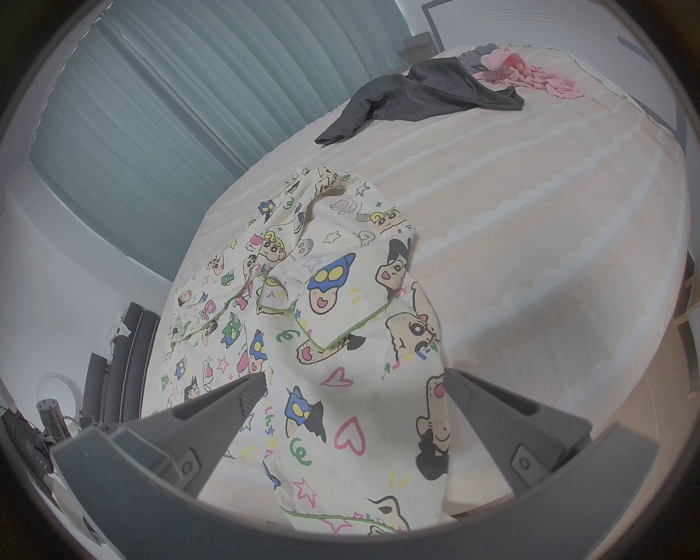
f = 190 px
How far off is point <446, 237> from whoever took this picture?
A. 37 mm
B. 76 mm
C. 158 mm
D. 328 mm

C. 158 mm

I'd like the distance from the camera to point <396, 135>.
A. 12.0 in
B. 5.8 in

A. 12.0 in

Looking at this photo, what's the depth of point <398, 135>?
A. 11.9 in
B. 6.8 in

A. 11.9 in

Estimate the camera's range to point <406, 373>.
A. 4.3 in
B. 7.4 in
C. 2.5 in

A. 4.3 in

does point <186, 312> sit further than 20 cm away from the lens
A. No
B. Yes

B. Yes

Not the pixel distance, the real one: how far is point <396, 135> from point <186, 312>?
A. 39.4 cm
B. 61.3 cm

B. 61.3 cm

